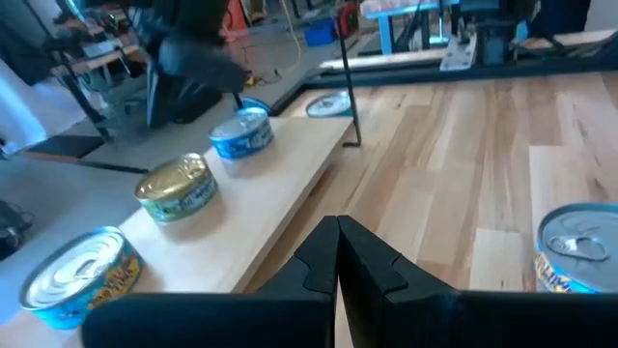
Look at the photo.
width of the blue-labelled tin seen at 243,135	3.1 in
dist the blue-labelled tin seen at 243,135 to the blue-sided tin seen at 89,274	8.6 in
